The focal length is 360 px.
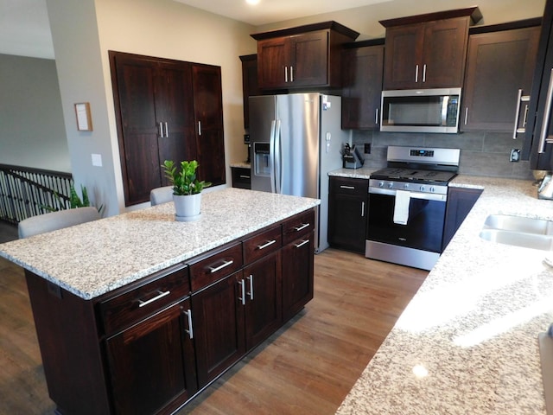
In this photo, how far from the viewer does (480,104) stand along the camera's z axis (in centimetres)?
328

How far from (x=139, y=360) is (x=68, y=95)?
124 inches

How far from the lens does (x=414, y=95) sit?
11.5ft

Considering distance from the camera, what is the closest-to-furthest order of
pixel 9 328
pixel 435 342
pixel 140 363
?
pixel 435 342, pixel 140 363, pixel 9 328

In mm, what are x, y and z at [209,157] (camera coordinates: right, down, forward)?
(-824, -612, 4406)

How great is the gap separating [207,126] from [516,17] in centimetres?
330

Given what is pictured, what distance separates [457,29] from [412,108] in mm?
750

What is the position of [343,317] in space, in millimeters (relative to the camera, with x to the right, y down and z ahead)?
(524, 862, 2801)

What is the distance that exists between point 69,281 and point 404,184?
3010mm

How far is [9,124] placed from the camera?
21.7 feet

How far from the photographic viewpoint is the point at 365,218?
3.87m

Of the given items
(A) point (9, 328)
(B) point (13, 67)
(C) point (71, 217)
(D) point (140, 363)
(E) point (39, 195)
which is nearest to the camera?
(D) point (140, 363)

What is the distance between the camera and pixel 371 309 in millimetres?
2922

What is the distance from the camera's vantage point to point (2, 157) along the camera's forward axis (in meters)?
6.64

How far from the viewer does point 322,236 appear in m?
4.09

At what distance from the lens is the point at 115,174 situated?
3.46 metres

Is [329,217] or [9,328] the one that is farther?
[329,217]

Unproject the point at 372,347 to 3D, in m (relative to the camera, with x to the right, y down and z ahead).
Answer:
(0.66, 0.95, 2.44)

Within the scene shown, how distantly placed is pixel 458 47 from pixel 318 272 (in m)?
2.46

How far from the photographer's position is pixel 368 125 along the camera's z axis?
154 inches

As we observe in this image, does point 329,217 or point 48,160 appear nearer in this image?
point 329,217

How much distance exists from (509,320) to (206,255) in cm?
127

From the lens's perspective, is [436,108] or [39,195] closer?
[436,108]
